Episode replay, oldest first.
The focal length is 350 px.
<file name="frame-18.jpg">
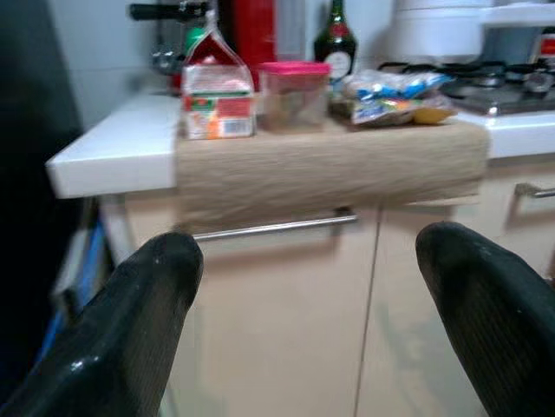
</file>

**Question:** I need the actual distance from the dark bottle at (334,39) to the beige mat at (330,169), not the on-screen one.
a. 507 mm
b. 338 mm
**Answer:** a.

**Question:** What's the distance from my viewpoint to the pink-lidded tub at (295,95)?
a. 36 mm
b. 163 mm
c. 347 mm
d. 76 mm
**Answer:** c.

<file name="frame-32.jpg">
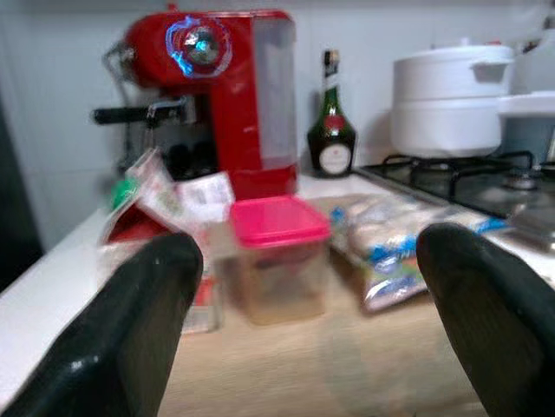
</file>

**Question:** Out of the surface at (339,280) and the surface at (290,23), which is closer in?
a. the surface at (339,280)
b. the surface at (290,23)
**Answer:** a.

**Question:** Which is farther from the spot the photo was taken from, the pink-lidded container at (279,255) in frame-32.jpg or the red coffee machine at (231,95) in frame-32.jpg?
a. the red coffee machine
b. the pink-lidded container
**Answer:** a.

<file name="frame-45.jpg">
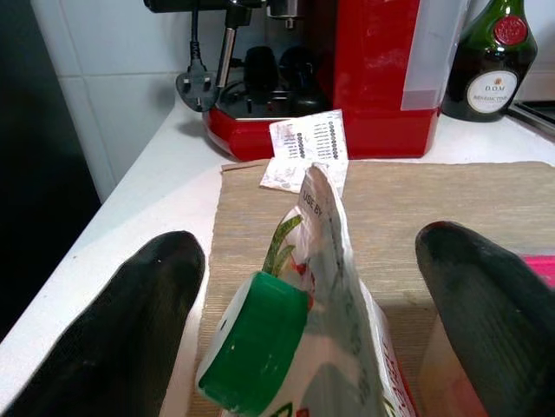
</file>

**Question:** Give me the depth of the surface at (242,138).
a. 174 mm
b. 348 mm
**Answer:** b.

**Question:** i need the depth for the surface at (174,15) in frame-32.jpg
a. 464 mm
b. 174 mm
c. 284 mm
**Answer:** a.

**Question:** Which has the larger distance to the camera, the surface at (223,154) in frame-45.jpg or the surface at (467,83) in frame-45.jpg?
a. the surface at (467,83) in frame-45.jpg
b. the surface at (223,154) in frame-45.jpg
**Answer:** a.

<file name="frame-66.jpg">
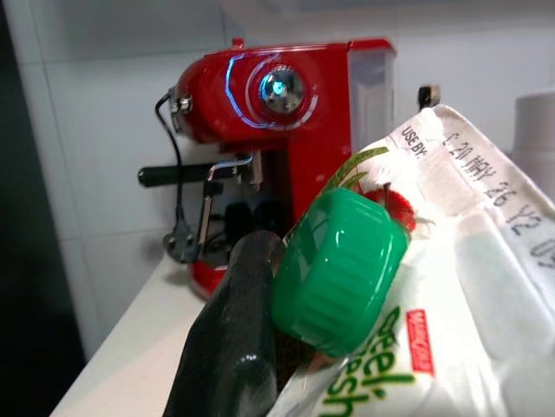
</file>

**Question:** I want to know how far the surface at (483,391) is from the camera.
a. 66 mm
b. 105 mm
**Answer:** a.

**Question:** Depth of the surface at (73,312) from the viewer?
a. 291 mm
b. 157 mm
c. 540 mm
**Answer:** c.

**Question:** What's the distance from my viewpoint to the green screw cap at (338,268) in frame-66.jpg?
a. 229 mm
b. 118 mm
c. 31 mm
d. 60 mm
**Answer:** d.

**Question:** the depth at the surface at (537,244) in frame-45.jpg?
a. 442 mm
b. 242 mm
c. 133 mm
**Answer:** b.

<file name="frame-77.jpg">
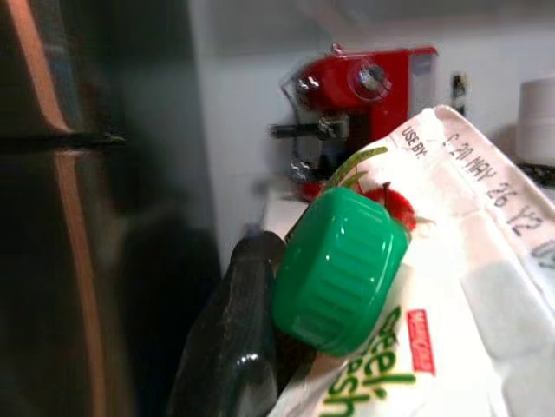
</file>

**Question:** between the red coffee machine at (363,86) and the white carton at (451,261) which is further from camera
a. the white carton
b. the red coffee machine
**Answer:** b.

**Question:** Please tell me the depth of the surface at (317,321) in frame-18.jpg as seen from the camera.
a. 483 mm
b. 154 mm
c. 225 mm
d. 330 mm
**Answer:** a.

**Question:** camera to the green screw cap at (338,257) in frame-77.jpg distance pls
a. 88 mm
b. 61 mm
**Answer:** b.

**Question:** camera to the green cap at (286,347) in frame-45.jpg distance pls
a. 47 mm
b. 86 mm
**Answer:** b.

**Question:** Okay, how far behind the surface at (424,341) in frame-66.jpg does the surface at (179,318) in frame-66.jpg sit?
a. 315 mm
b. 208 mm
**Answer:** a.

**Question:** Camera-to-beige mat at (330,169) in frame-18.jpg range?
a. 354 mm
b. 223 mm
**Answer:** a.

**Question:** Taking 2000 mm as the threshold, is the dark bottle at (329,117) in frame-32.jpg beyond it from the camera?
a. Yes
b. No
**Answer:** b.

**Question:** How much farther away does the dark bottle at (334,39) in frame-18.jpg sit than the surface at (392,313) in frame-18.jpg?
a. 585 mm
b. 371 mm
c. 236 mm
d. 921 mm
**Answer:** c.

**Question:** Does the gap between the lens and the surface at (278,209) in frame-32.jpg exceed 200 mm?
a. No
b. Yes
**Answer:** b.

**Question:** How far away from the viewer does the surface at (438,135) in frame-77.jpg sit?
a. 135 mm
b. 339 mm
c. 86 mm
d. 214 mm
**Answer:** c.

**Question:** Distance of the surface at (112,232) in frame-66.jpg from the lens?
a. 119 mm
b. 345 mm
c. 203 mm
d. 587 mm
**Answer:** d.

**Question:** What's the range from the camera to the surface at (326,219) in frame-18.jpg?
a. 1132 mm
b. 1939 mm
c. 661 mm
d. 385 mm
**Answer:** d.

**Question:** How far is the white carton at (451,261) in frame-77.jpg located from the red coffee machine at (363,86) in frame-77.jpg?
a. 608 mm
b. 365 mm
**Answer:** a.

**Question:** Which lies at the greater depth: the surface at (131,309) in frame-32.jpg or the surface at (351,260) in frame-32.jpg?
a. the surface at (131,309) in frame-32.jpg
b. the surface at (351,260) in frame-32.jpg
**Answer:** b.

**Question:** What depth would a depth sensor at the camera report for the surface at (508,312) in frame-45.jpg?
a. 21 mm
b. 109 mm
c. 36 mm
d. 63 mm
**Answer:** d.

